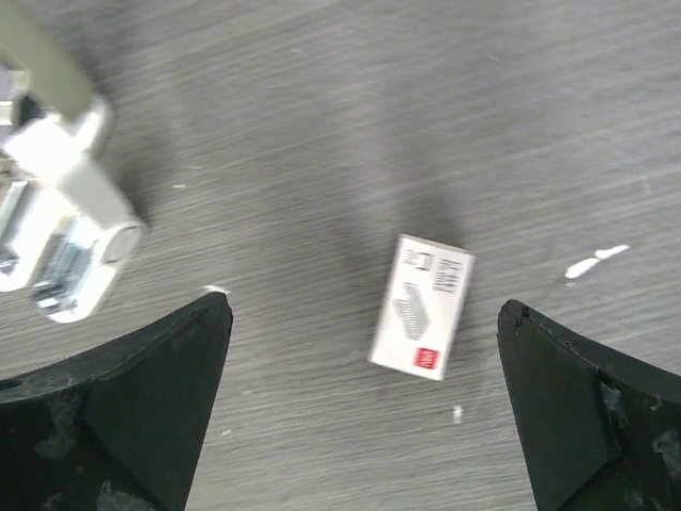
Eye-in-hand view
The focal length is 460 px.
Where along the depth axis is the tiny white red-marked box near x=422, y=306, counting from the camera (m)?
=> 0.184
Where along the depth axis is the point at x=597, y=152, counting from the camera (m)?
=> 0.182
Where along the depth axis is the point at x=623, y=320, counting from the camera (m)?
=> 0.186
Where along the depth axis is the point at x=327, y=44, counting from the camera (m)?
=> 0.199
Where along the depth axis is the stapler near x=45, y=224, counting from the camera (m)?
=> 0.223
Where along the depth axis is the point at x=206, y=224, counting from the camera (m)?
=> 0.218
